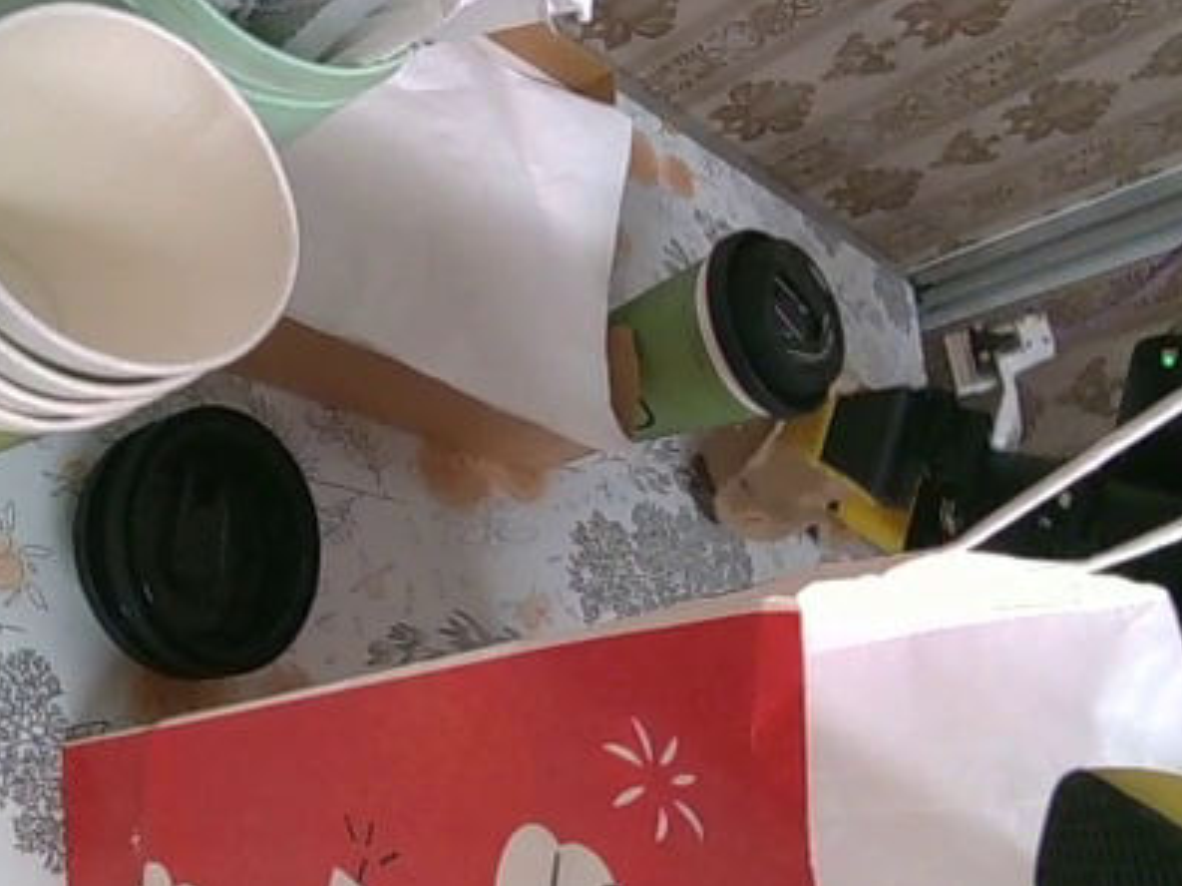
To push the round black plastic lid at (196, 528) out of the shot without it ever being centred, should the camera turn right or left?
right
With x increasing rightward in the image, would sorting the list [the round black plastic lid, the green cup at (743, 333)] by descending x leave it unchanged?
no
Going from the bottom of the image toward the top, which do you get to later: the round black plastic lid or the green cup?
the green cup
